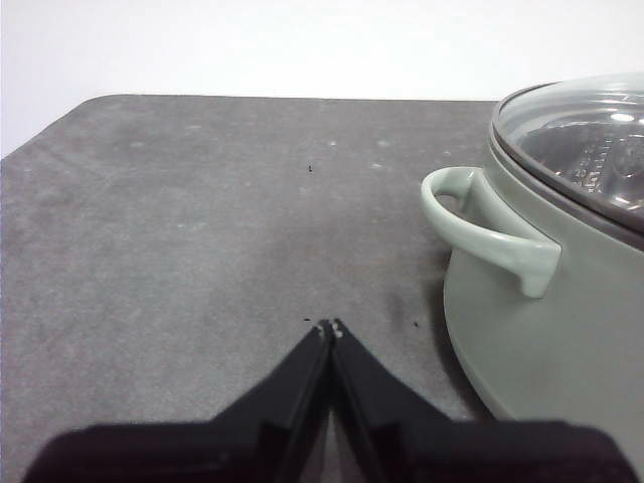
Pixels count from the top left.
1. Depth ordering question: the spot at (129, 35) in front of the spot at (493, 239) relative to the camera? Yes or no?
No
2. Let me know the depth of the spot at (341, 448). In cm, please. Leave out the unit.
10.5
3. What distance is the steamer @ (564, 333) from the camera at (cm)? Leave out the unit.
17.8
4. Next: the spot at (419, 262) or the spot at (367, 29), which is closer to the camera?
spot at (419, 262)
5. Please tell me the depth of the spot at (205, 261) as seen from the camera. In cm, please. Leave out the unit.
36.3
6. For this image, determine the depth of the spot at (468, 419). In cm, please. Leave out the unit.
25.0
